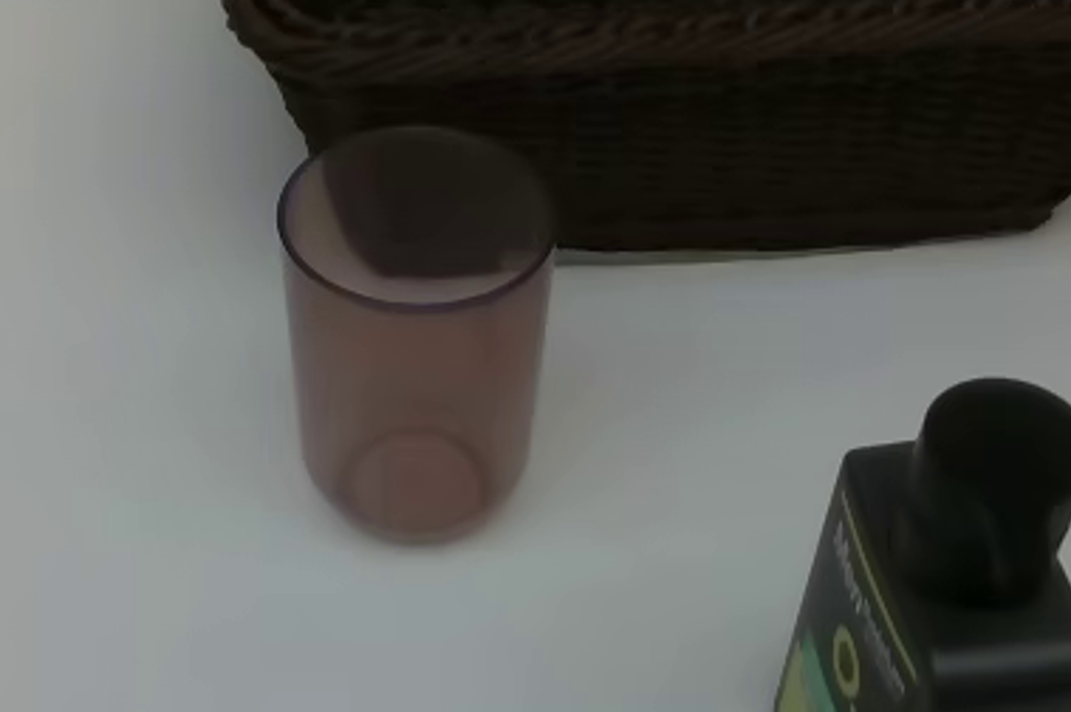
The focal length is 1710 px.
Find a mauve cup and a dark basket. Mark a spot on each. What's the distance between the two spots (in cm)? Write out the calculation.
Mauve cup: pixel (419, 230), depth ≈ 43.8 cm
Dark basket: pixel (744, 38), depth ≈ 46.3 cm
Difference across the image ≈ 10.3 cm
Depth difference = 46.3 − 43.8 = 2.5 cm
Distance = √(difference across the image² + depth difference²) = √(10.3² + 2.5²) = 10.6 cm
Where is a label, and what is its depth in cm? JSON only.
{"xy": [851, 676], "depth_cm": 37.3}
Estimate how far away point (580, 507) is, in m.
0.483
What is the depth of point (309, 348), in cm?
42.3
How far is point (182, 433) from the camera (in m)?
0.496
